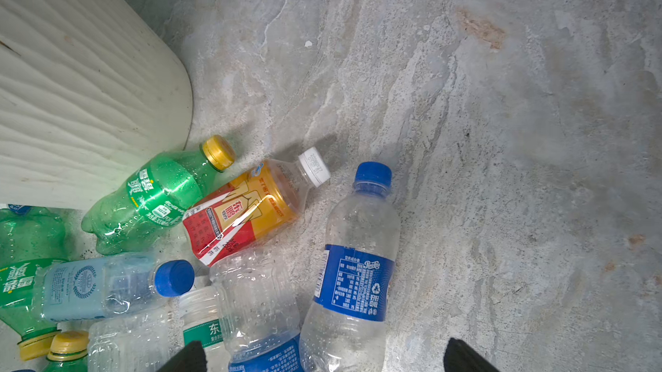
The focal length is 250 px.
Operator: From the camera's spot, on which side of the blue-labelled bottle at <342, 342> should I tell someone to look for the green label at <149, 197>, right or left?
Robot: Left.
Operator: To wedge a folded napkin into the gap between the blue-labelled bottle at <342, 342> and the green label at <149, 197>, which side of the green label at <149, 197> should it go against, from the camera's view: left or right?
Robot: Right.
Operator: If a crop mistakenly cut the yellow-capped green bottle at <127, 220> out of the photo, which half was removed, right or left?
Robot: Left.
Operator: If grasping right here misses the yellow-capped green bottle at <127, 220>, was the gripper too far to the left or right in the camera view?
Robot: Right.
